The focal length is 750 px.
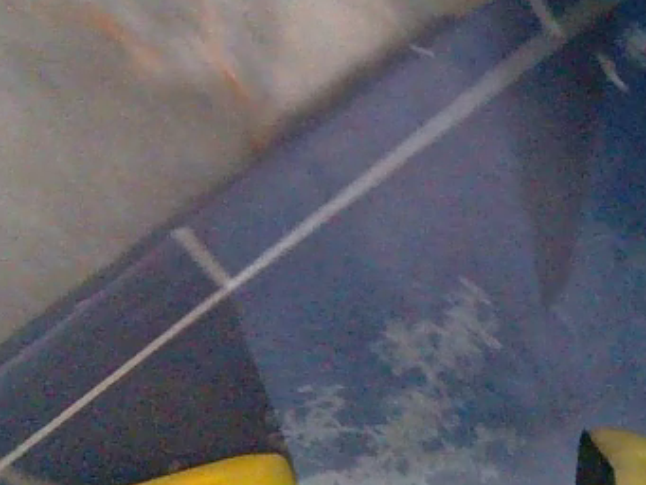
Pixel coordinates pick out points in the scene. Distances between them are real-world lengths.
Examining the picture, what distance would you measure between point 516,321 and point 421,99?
0.103 ft

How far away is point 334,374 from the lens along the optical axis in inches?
3.60

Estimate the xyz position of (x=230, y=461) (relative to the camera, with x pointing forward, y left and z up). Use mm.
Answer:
(89, 10, -25)

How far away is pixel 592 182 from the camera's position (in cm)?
9.2

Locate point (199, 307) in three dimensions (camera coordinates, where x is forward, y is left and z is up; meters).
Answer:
(0.086, 0.013, -0.007)

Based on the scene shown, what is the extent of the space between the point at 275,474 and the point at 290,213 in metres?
0.033

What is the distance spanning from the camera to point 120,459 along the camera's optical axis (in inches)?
3.51

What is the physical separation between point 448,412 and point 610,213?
0.110 feet

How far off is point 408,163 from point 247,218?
0.77 inches

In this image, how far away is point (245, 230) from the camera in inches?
3.34

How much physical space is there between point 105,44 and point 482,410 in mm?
64

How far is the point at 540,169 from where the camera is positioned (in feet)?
0.297

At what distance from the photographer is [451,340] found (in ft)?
0.307

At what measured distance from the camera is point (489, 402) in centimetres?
9.7

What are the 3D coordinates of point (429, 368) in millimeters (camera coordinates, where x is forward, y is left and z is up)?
(94, -14, -16)

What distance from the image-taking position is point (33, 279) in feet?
0.279

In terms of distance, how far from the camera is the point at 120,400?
87 mm
